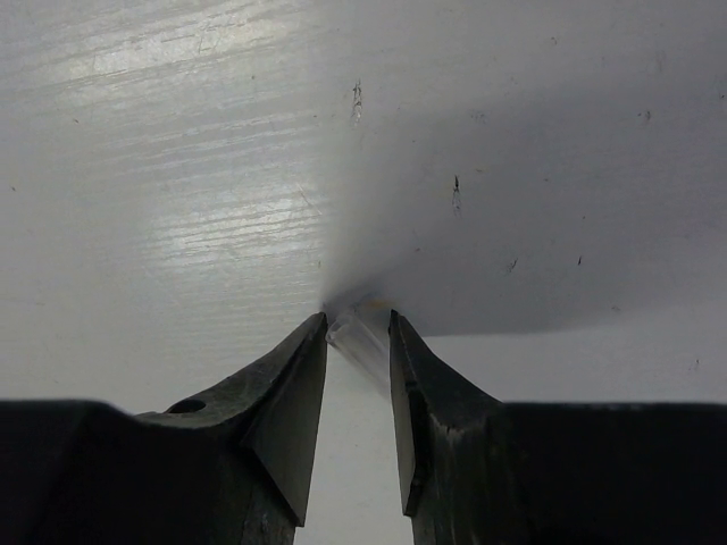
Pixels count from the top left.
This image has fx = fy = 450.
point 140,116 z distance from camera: 12.1cm
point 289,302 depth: 14.9cm
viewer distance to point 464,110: 11.3cm
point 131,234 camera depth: 14.1cm
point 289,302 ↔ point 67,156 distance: 7.8cm
